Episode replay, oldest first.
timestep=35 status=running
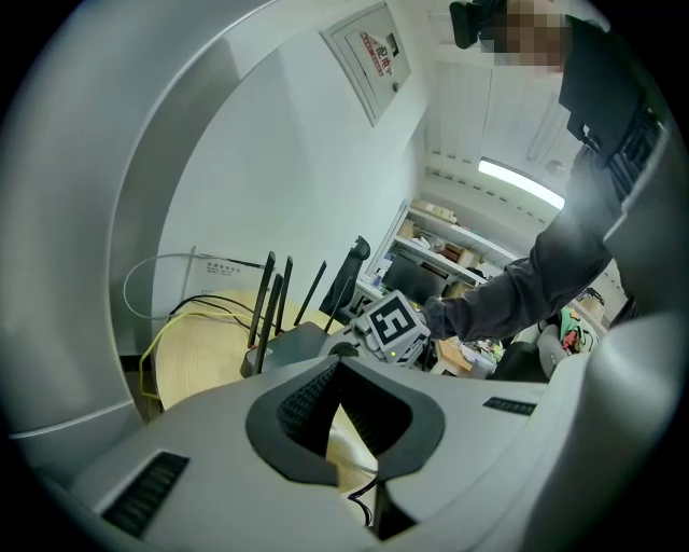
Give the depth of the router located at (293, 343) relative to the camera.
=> 34.0 cm
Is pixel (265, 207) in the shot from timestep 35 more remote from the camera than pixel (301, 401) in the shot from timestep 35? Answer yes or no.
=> Yes
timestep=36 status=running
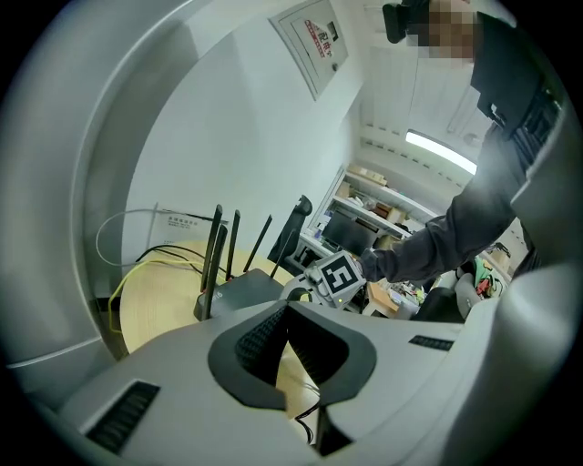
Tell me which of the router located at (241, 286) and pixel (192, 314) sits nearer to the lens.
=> Pixel (192, 314)
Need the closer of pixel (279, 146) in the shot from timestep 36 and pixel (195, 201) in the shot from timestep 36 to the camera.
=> Pixel (195, 201) in the shot from timestep 36
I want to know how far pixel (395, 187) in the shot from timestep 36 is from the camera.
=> 246.0 cm
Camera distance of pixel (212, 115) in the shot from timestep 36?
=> 32.8 cm
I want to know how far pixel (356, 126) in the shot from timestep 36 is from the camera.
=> 187.8 cm
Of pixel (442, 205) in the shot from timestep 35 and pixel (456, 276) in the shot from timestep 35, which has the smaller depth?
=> Pixel (456, 276) in the shot from timestep 35
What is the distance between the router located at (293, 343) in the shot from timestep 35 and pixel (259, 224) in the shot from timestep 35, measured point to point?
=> 39.4 cm
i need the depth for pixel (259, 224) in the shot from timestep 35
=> 49.9 cm
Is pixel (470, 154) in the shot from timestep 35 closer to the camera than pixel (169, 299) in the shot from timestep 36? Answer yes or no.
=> No
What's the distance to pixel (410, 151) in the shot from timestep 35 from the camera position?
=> 163.1 cm
